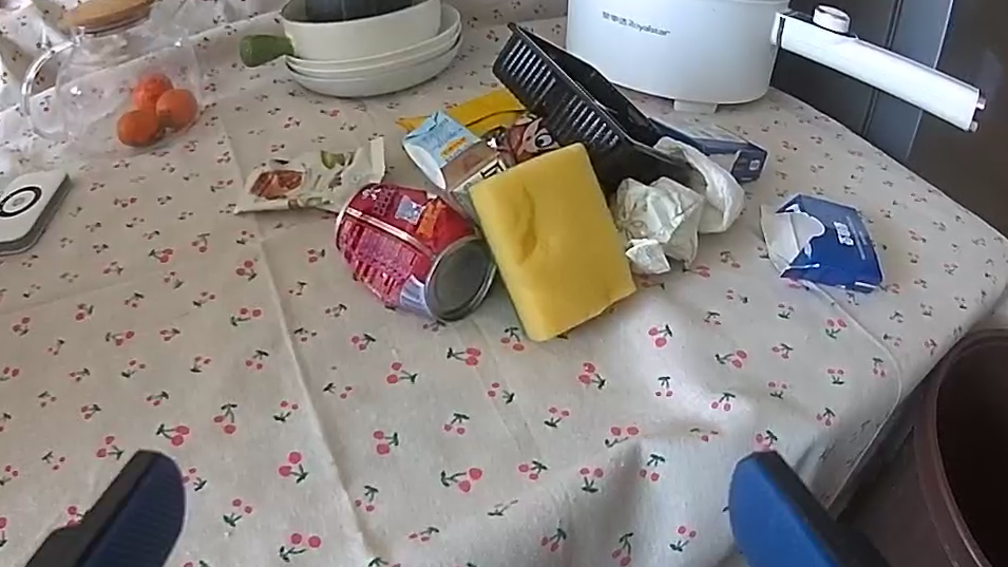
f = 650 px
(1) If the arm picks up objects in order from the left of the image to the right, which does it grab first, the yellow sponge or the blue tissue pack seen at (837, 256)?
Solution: the yellow sponge
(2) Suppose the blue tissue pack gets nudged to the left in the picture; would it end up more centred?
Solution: yes
